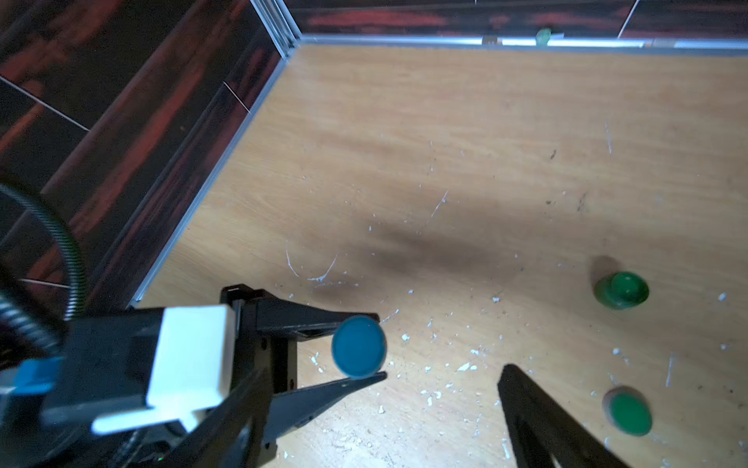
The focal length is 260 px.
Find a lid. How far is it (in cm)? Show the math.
Location: (359, 346)
Opposite edges: (331, 354), (386, 340)
Span in pixels = √((386 − 331)² + (354 − 340)²) = 57 px
Real span ≈ 3.2 cm
Depth = focal length × real span ÷ span in pixels = 260 × 3.2 ÷ 57 = 14.6 cm
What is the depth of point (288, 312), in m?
0.175
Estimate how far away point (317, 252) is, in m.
0.408
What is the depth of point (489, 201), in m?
0.364
